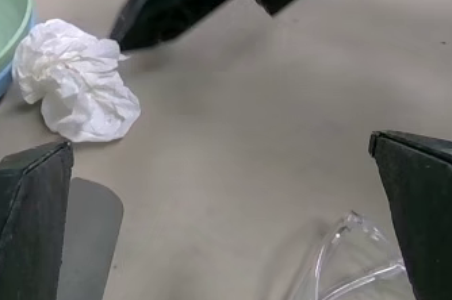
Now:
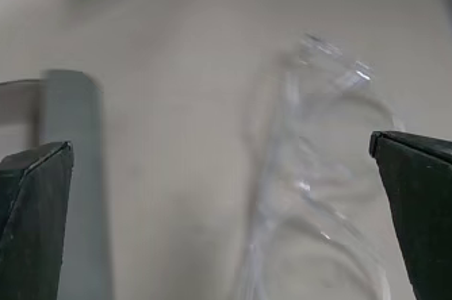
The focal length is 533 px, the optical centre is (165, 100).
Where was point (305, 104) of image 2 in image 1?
[330, 281]
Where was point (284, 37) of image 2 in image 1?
[324, 204]
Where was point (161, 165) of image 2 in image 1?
out of view
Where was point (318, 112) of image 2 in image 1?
[343, 294]
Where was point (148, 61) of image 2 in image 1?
[178, 194]
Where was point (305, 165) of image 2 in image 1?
out of view
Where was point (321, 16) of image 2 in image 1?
[367, 192]
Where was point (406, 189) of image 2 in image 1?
on the gripper
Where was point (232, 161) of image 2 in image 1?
out of view
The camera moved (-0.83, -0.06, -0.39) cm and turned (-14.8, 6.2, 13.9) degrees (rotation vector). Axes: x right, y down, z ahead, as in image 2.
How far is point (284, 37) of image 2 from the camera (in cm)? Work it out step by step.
In image 1: (324, 204)
Lens distortion: small
Without the rotation = (324, 204) rotated by (14.8, -6.2, -13.9) degrees = (265, 32)
Disparity in x = 265 - 284 = -19 px
Pixels from centre = 265 - 165 = 100 px
Depth = (focal length * move right - pixels from centre * move ahead) / disparity = (533 * (-0.83) - 100 * (-0.39)) / (-19) = (-442.39 - (-39)) / (-19) = -403.39 / (-19) = 21.2 cm
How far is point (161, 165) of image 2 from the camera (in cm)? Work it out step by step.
In image 1: out of view, so can't triangulate
Estimated depth: about 19.4 cm
